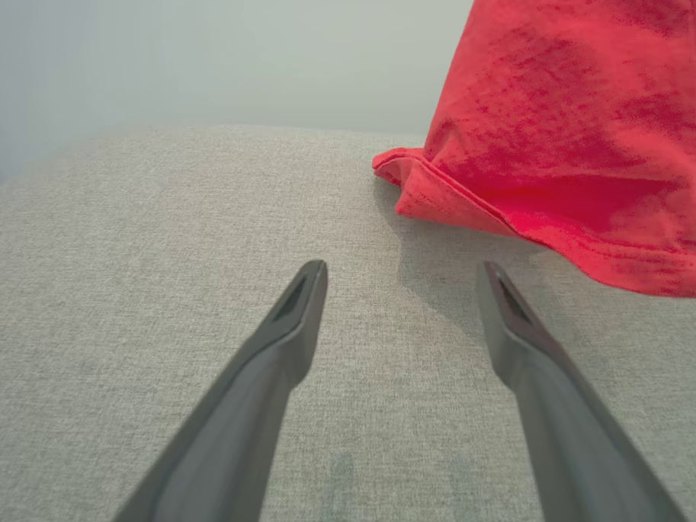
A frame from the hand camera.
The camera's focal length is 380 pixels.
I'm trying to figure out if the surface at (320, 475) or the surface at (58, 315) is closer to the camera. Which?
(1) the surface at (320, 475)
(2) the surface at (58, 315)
1

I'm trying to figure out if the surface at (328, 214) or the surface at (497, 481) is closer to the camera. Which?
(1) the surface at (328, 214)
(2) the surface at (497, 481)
2

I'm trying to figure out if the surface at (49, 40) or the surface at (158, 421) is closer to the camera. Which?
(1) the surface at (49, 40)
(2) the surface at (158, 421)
2

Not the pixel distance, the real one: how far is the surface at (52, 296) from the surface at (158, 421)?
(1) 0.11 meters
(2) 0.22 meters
1

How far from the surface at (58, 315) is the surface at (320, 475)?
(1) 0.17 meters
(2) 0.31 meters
1

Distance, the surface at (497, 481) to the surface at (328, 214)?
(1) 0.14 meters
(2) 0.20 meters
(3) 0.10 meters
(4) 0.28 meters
2

